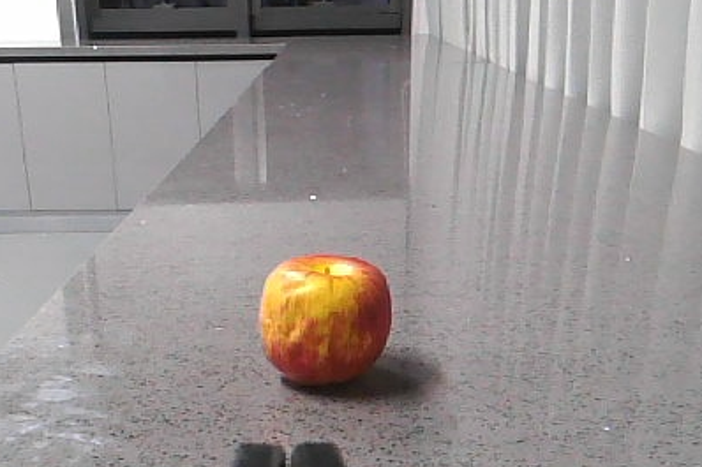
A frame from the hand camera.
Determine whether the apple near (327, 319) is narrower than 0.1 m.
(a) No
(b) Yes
(b)
